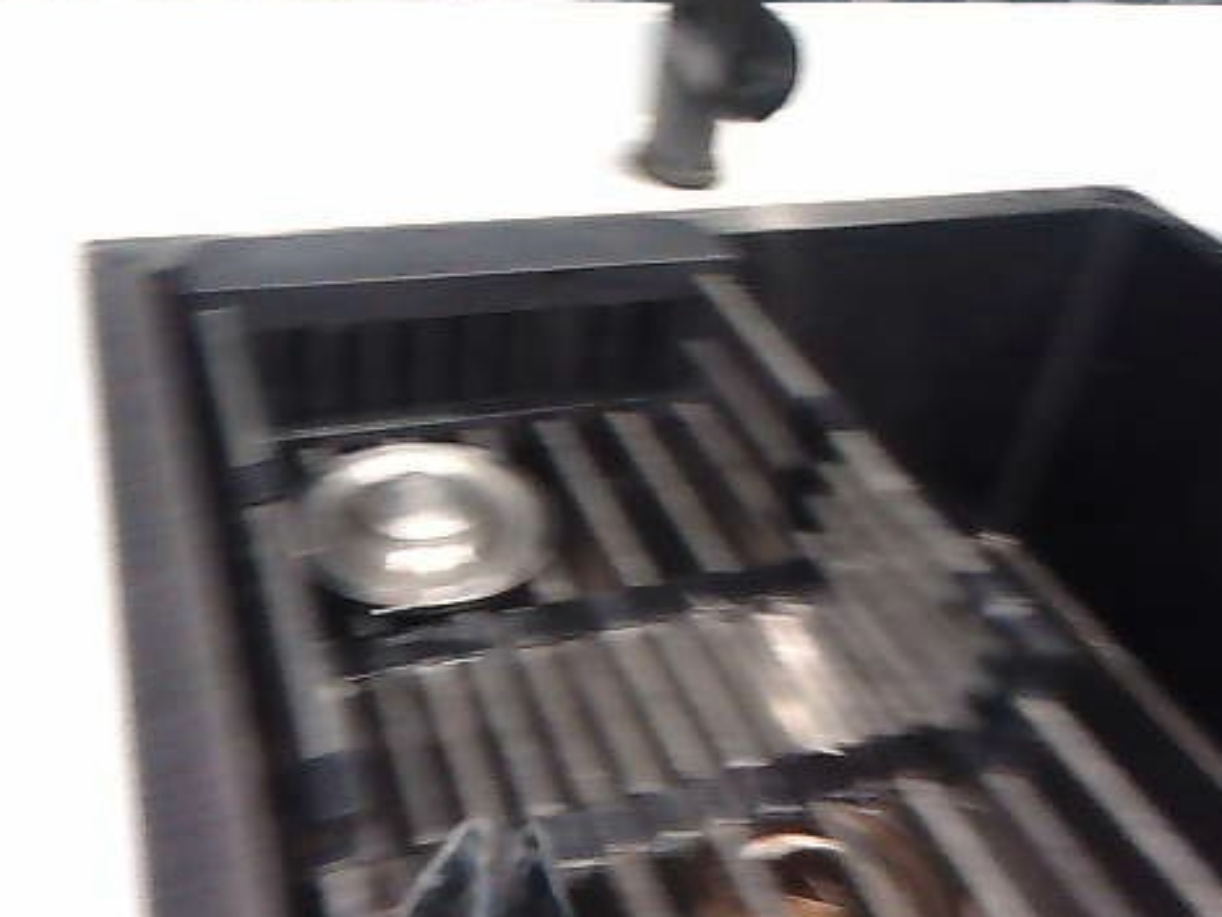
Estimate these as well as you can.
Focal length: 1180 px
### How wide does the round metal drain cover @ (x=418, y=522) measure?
about 0.080 meters

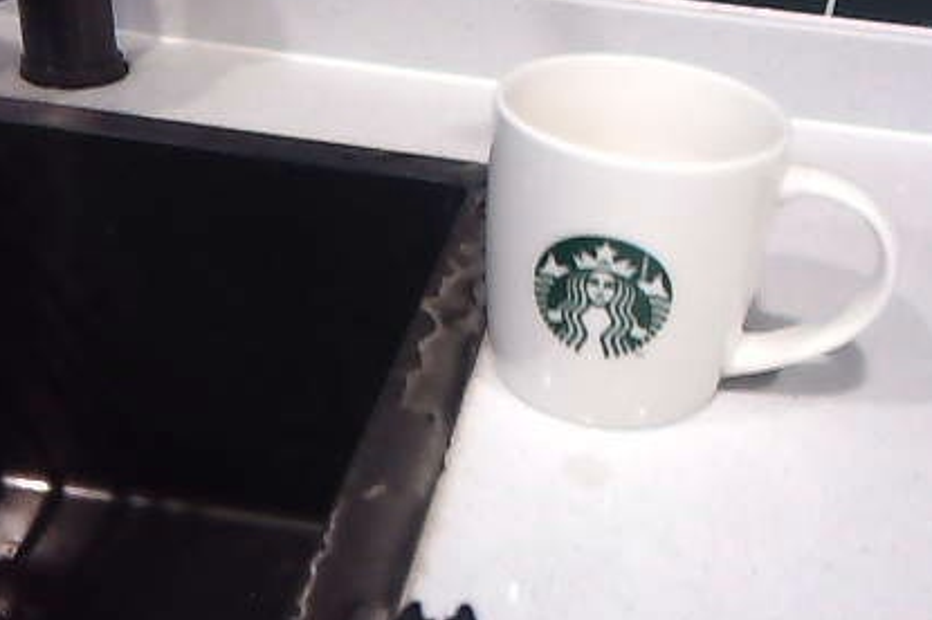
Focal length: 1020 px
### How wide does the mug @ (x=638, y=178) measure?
about 0.120 meters

